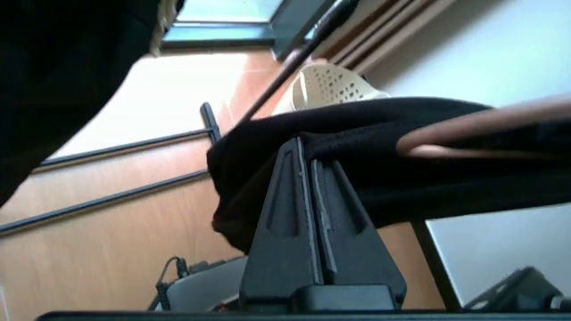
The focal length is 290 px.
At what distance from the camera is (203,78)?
4.157 ft

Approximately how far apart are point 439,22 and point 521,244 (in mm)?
985

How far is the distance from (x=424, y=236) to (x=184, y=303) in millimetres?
1310

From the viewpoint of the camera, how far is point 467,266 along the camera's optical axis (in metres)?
1.446

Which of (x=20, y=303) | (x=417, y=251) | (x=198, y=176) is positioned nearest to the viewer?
(x=20, y=303)

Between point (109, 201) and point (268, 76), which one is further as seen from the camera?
point (268, 76)

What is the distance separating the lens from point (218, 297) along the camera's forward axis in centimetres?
81.7

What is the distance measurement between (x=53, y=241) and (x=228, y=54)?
98.5 centimetres

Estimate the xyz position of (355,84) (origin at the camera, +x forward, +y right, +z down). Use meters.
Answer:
(1.215, 0.301, -0.317)

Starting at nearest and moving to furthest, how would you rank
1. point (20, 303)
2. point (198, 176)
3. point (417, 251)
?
point (20, 303)
point (198, 176)
point (417, 251)

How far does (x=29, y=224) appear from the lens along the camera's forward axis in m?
0.859

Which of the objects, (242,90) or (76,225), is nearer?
(76,225)

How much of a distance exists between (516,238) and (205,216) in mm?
1295

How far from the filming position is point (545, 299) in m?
0.442

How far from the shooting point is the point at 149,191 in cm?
104.5

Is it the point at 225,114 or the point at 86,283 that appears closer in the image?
the point at 86,283

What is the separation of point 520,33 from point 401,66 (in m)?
0.439

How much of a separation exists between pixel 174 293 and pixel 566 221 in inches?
54.16

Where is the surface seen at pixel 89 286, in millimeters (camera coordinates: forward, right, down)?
(874, -589, 386)

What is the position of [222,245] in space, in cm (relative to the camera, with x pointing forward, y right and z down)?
(111.1, -23.2, 32.8)

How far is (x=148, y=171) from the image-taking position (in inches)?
41.62

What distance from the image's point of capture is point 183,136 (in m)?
1.140

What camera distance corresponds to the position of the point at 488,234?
1.310 meters
